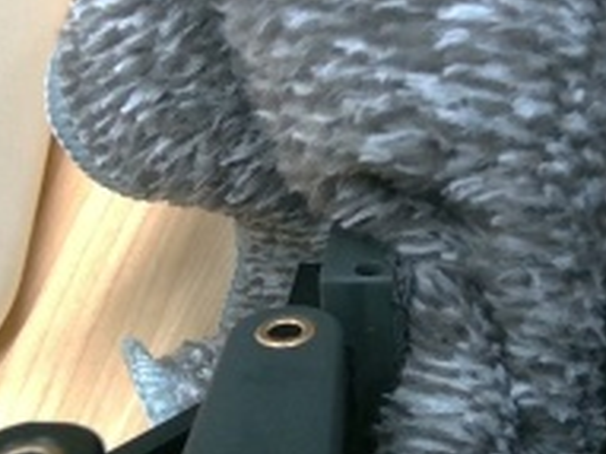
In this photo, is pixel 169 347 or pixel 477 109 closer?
pixel 477 109

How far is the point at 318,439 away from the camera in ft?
0.202

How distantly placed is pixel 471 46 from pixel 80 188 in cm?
14.8

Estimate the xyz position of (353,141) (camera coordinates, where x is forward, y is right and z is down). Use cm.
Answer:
(8.6, 0.7, -1.1)

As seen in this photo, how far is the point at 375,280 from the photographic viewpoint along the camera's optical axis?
8.1 centimetres

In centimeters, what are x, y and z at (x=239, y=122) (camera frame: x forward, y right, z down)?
(10.7, -0.9, -1.6)

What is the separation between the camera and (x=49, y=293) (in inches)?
7.29

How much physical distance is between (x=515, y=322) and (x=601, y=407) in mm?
17

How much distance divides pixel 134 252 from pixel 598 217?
13.4 cm

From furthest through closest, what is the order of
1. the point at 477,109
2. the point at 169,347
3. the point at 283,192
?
the point at 169,347 → the point at 283,192 → the point at 477,109

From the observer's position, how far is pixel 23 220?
18.0 cm

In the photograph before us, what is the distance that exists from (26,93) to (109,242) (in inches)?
1.70

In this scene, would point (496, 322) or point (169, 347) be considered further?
point (169, 347)

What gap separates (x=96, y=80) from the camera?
0.108m

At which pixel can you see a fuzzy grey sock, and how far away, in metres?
(442,122), 0.080 metres

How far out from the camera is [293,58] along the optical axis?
89 millimetres

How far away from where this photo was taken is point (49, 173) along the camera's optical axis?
0.686 ft

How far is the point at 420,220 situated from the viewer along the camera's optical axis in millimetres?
86
